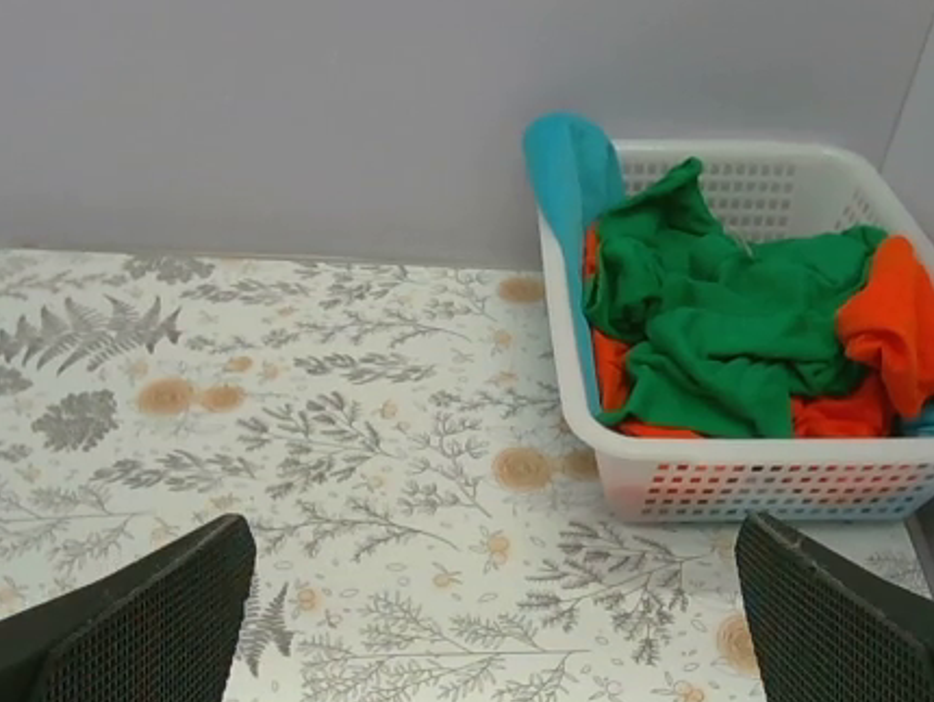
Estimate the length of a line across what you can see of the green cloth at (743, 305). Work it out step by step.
True size ~ 15.4 cm
Edges: (589, 282), (832, 319)
Size in the image = sqrt((832 - 589)**2 + (319 - 282)**2) = 246 px
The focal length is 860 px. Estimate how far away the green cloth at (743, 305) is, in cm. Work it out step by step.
Depth = focal length * true size / size in the image = 860 * 15.4 / 246 = 53.8 cm
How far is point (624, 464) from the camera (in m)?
0.465
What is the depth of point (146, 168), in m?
0.723
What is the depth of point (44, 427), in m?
0.584
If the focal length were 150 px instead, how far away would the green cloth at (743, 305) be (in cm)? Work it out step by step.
Depth = focal length * true size / size in the image = 150 * 15.4 / 246 = 9.4 cm
